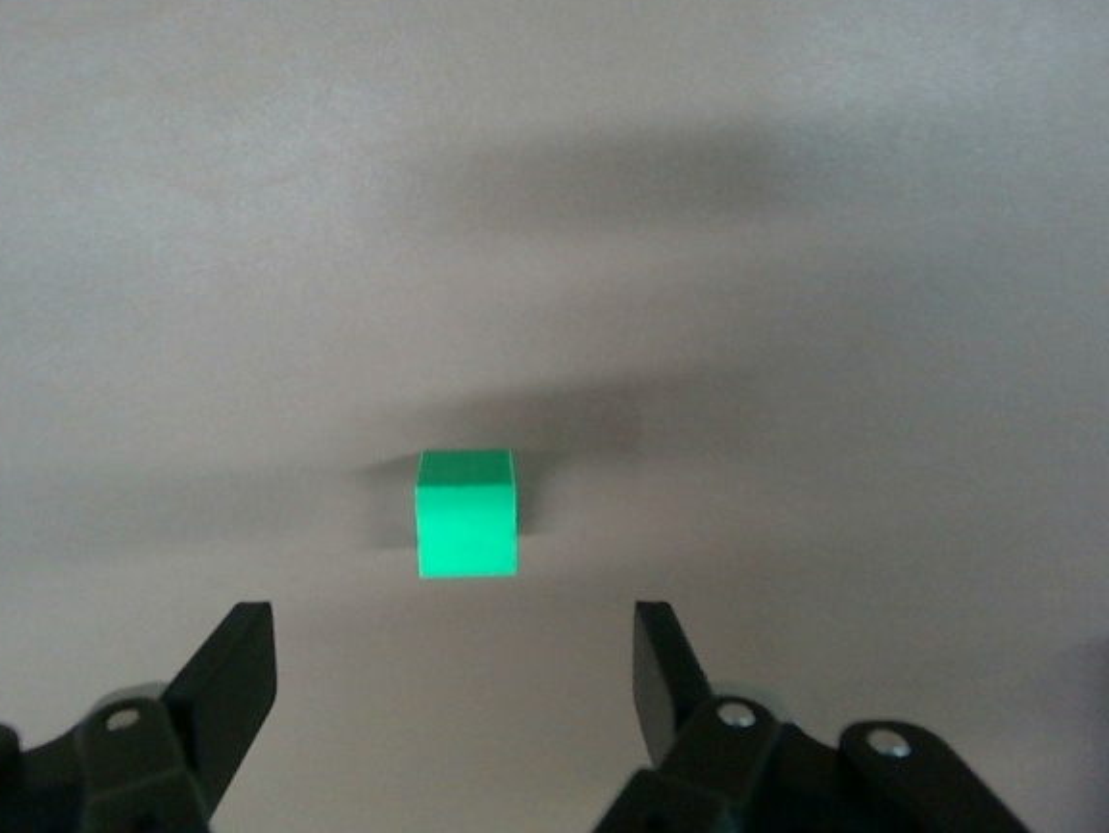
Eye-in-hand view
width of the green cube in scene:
35 millimeters
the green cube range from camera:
252 millimeters
